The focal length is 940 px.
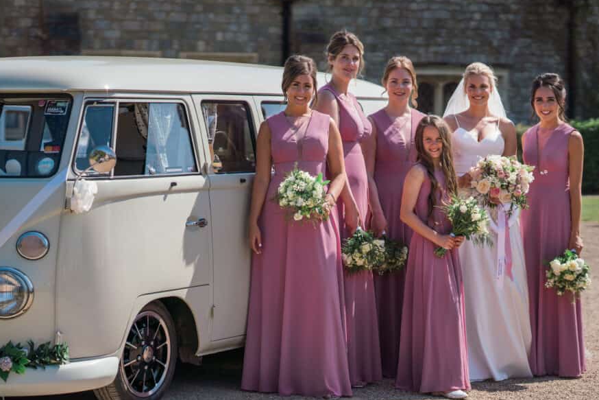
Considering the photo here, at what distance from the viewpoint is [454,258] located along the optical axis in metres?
6.89

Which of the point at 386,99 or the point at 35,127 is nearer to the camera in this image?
the point at 35,127

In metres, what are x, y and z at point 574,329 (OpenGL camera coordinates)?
(2.15, -1.01, -7.35)

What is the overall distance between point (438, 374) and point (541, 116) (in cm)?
235

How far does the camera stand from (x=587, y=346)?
844cm

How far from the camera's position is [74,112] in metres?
5.71

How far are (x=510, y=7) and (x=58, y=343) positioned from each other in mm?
18026

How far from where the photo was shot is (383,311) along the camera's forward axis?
24.3 feet

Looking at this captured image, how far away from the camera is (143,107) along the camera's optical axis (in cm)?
612

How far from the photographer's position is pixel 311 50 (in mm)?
20708

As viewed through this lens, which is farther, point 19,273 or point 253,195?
point 253,195

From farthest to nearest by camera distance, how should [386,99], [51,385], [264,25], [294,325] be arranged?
[264,25]
[386,99]
[294,325]
[51,385]

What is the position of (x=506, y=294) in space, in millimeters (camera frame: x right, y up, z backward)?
(1600, -733, -7293)

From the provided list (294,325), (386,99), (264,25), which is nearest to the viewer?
(294,325)

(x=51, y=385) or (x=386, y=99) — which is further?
(x=386, y=99)

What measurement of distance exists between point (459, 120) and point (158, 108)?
8.65ft

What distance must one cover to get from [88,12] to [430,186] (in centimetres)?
1484

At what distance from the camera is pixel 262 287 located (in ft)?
22.1

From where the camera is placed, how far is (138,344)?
20.0 feet

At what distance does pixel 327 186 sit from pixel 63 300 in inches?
83.4

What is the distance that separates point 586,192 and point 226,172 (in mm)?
18781

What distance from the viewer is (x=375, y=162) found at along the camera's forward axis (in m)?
7.44

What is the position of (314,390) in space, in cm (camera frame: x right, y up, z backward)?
(11, -132, -656)
